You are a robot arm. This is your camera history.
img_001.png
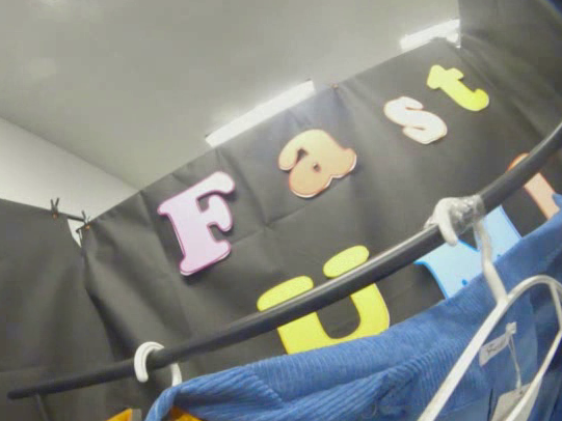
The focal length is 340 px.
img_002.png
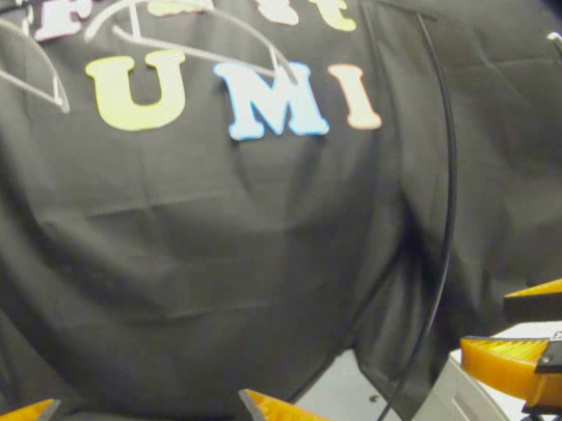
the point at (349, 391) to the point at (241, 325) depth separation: 25.2 cm.
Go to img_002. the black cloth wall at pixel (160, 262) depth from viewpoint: 90.7 cm.
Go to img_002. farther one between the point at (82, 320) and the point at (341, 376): The point at (341, 376).
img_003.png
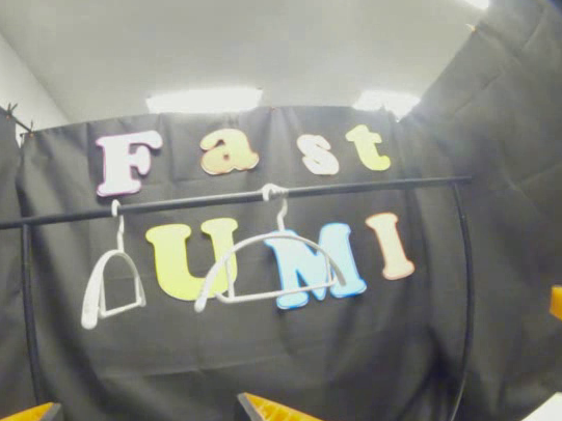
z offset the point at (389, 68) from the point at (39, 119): 103.4 cm.
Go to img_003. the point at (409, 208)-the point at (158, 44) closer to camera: The point at (409, 208).
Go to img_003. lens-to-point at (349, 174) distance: 146.9 cm.
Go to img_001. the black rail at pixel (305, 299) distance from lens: 24.0 cm.
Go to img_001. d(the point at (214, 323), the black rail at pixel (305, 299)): 72.1 cm.
